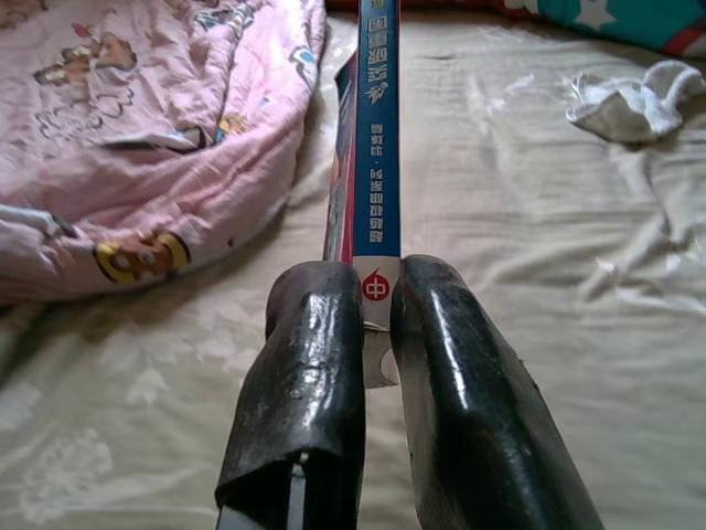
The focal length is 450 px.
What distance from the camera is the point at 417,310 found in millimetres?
76

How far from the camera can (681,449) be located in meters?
0.285

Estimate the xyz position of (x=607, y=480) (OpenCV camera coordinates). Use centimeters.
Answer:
(16.4, 13.9, 27.5)

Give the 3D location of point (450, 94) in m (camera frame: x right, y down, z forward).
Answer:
(0.156, -0.254, 0.671)

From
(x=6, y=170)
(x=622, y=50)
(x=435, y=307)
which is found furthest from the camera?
(x=622, y=50)

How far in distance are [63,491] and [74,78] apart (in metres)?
0.698

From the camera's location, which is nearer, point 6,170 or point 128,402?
point 128,402

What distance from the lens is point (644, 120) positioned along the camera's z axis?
54.8cm

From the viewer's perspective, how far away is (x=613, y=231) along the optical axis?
1.455ft

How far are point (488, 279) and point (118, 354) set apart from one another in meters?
0.326

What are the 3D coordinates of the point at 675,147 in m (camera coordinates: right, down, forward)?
(0.410, -0.141, 0.544)

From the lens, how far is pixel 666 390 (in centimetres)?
31.5

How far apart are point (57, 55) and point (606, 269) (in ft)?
3.155

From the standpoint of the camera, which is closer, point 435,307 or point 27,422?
point 435,307

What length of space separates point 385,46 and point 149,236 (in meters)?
0.323

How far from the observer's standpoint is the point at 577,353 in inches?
13.51

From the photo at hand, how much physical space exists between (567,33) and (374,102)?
849 mm

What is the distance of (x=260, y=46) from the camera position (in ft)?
2.435

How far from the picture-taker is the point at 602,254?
0.420 metres

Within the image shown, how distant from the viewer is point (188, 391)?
0.335 m

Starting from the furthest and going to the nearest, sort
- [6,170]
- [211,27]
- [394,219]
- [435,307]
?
[211,27]
[6,170]
[394,219]
[435,307]

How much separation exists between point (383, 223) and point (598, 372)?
301 millimetres
